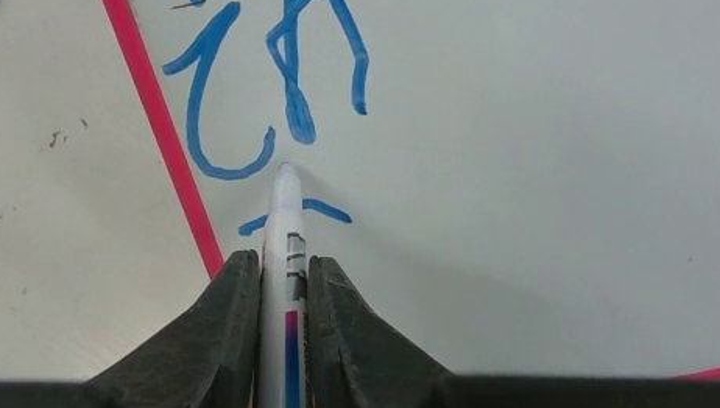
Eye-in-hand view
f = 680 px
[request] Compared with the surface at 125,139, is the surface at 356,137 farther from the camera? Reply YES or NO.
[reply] NO
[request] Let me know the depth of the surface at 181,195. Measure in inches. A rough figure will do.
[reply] 7 inches
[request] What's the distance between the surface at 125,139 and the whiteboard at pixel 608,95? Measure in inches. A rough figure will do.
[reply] 8 inches
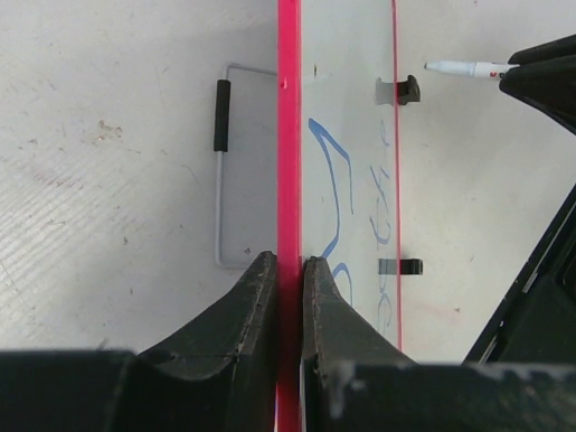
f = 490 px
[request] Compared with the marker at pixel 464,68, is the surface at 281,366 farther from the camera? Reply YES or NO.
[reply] NO
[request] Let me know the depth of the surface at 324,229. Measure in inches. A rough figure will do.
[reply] 7 inches
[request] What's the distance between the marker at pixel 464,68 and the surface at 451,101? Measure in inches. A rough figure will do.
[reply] 7 inches
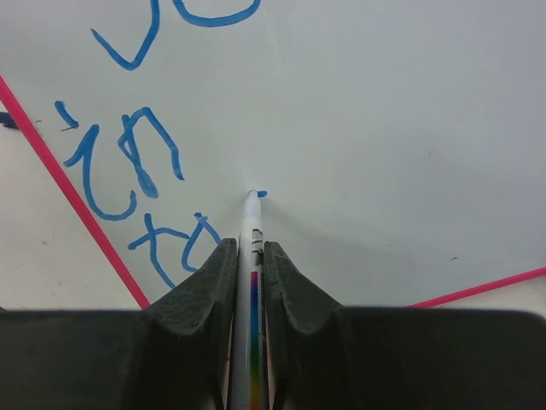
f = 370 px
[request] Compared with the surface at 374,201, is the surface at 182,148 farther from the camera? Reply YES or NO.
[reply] NO
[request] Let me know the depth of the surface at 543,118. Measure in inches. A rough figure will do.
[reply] 7 inches
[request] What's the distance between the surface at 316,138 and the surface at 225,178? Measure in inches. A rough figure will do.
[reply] 2 inches
